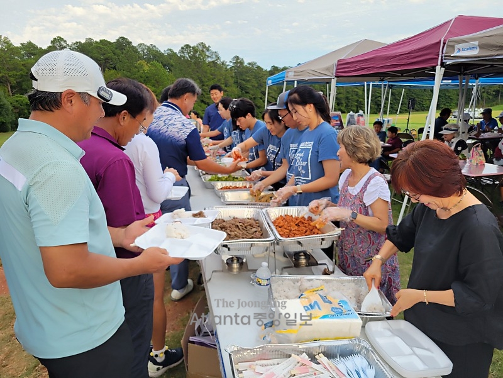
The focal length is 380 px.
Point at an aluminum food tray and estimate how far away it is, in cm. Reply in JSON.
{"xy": [341, 280], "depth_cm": 148.1}
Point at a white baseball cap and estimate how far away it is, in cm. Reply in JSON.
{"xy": [73, 75], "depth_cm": 99.6}
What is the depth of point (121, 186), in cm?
129.6
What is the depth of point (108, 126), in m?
1.428
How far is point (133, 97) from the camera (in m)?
1.478
